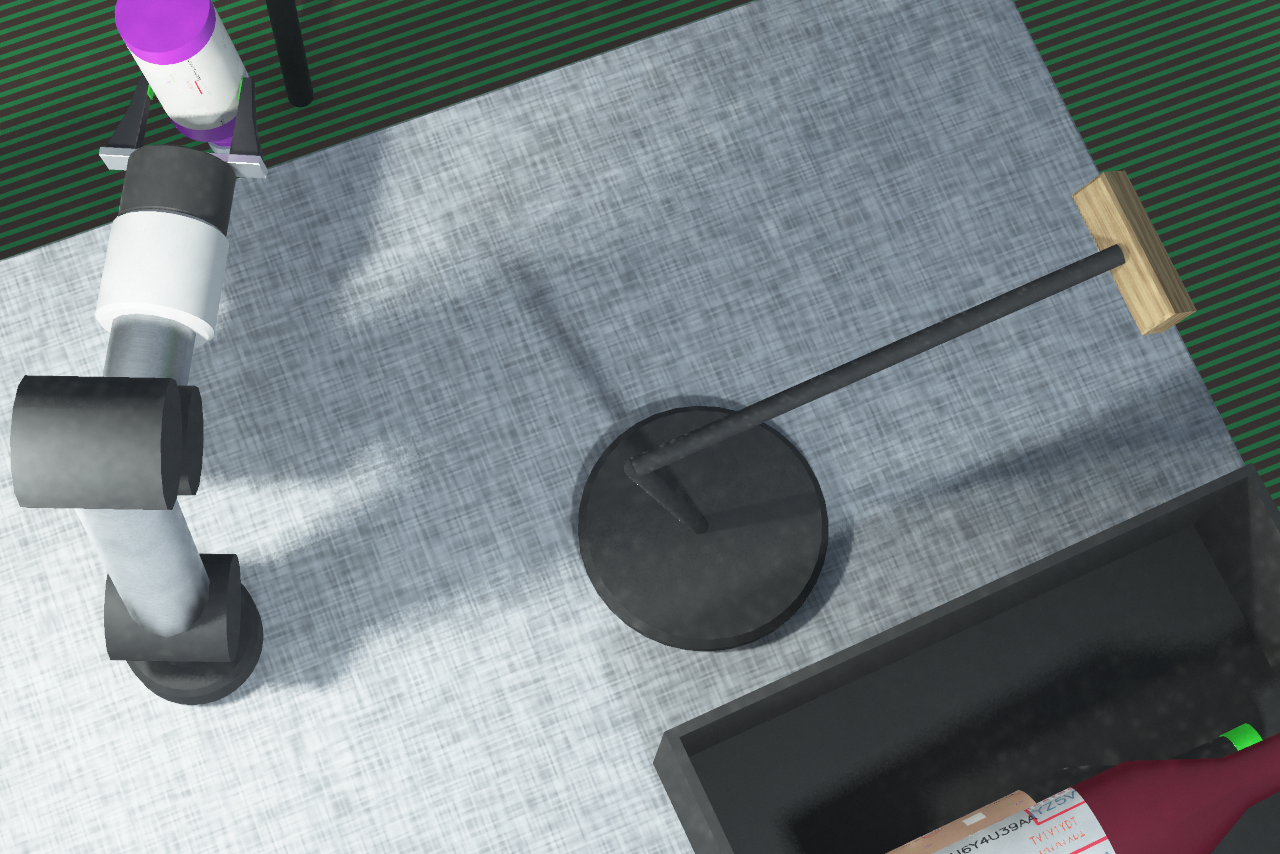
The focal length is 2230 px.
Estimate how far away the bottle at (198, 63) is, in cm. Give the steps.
Real span ≈ 5.5 cm
Endpoints: (151, 87), (233, 46)
Apparent span = √((233 - 151)² + (87 - 46)²) = 92 px
Distance = focal length · real span / apparent span = 2230 · 5.5 / 92 = 133.3 cm
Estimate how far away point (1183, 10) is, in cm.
247.2
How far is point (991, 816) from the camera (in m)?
1.352
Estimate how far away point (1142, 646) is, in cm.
145.2
